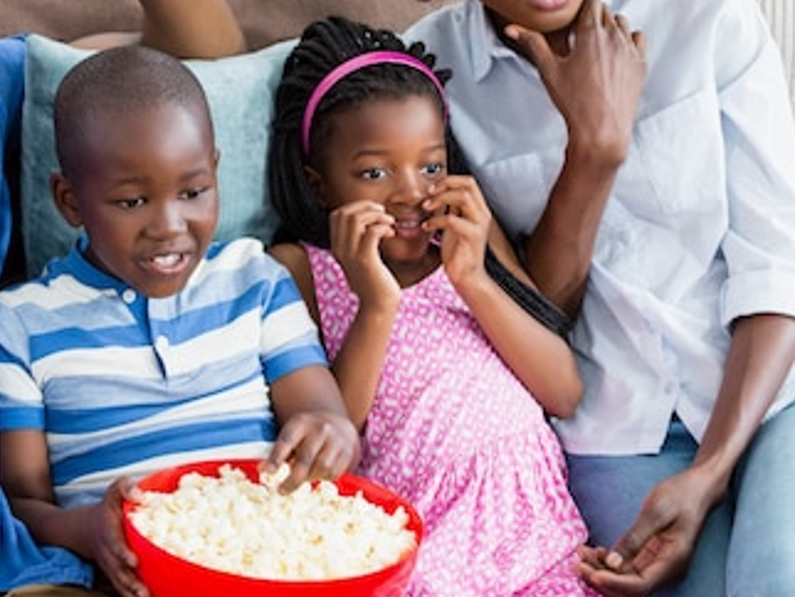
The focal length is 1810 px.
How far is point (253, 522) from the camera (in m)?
1.56
